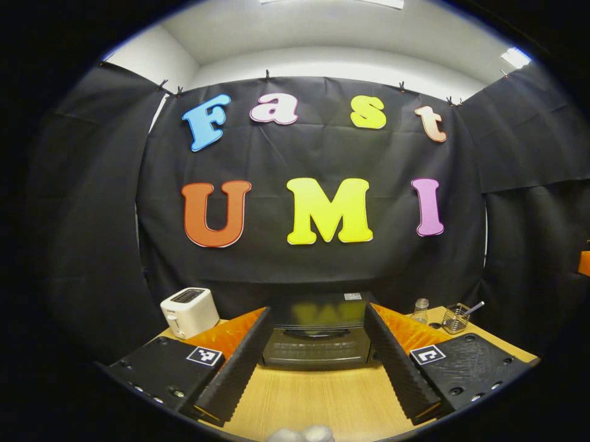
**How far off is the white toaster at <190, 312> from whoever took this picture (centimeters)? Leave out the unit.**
45.7

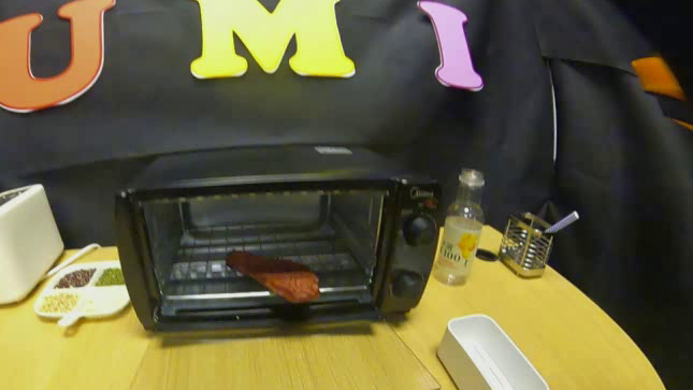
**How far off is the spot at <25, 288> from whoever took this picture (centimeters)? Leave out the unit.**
30.6

